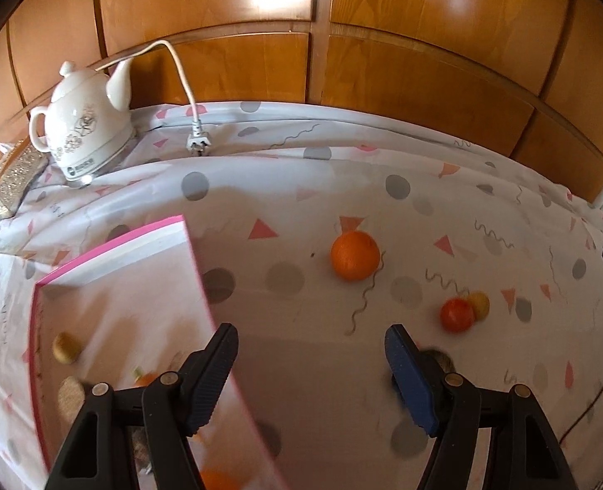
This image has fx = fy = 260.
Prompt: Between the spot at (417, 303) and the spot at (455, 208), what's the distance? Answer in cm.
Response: about 15.0 cm

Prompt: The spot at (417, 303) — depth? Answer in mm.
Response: about 195 mm

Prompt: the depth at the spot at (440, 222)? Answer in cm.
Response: about 25.6 cm

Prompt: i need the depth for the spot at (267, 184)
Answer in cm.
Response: about 25.8 cm

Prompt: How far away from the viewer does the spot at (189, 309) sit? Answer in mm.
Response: about 174 mm

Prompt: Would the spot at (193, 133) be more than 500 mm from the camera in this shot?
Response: no

